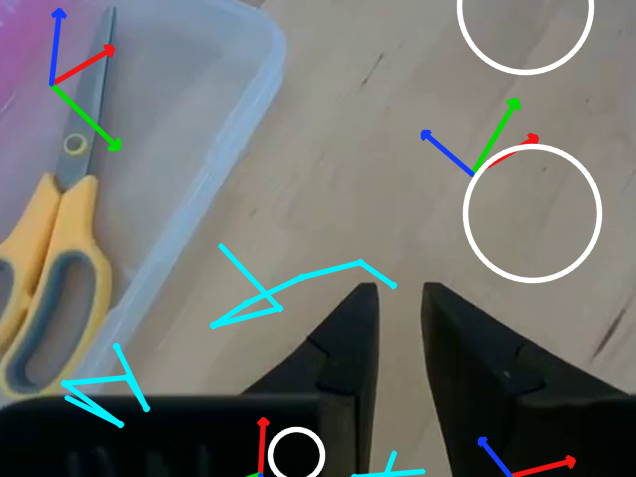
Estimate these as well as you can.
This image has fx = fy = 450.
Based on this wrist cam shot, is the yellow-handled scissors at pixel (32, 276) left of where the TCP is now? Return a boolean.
true
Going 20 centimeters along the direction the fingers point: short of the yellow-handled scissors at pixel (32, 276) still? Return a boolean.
false
